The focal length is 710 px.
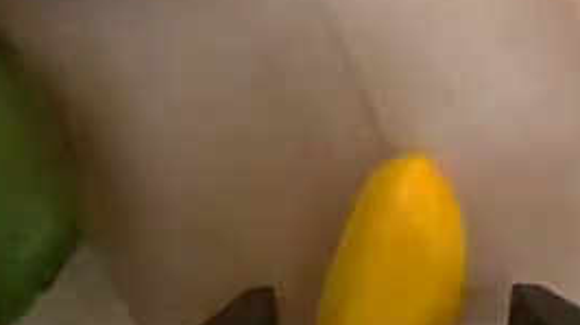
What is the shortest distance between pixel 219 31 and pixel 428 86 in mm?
33

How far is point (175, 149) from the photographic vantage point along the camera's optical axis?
11.2 centimetres

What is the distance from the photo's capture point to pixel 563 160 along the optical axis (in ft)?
0.36

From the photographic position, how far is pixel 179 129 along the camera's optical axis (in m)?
0.11

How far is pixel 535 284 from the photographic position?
4.20 inches

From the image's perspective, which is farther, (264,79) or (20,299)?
(264,79)

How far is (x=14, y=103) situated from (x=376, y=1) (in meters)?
0.06

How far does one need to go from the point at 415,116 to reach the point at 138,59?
43mm

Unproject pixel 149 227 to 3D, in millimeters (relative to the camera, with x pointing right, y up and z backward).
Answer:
(-22, -10, -113)

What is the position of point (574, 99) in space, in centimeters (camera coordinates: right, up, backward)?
(4.4, 1.0, -10.9)

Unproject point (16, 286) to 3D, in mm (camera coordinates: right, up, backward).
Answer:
(-31, -14, -80)

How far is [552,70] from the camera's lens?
109 millimetres

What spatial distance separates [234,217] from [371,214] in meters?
0.02

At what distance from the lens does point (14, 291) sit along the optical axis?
8.0 centimetres

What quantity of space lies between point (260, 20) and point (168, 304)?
0.153ft

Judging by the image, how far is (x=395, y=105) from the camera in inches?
4.33

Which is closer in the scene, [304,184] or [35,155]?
[35,155]

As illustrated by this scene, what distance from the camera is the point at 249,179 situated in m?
0.11

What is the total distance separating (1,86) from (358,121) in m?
0.05

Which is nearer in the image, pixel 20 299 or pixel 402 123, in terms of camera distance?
pixel 20 299

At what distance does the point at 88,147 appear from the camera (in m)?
0.11
